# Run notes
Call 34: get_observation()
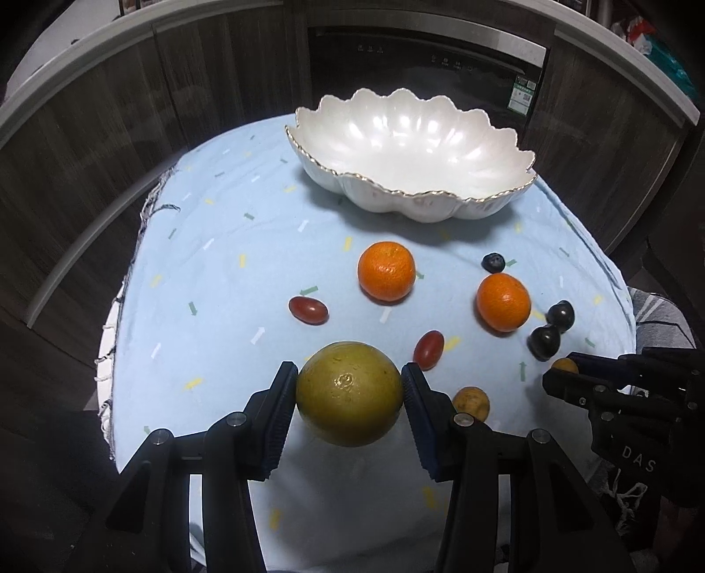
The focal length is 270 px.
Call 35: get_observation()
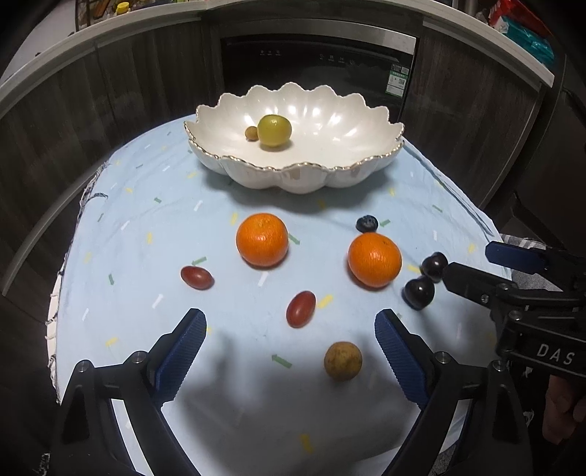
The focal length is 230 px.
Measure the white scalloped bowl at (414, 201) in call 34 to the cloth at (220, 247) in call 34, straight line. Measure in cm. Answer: Approximately 18.2 centimeters.
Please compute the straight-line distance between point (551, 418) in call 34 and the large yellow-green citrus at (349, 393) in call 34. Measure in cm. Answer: Approximately 17.3 centimeters.
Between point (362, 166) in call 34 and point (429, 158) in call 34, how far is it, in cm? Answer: Approximately 9.5 centimeters.
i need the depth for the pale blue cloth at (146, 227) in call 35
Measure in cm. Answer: Approximately 21.5 centimeters.
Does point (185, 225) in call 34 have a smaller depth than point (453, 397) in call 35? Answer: No.
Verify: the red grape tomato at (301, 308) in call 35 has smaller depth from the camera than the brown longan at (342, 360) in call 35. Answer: No.
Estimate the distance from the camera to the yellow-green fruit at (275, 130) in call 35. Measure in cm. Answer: Approximately 26.1 centimeters.
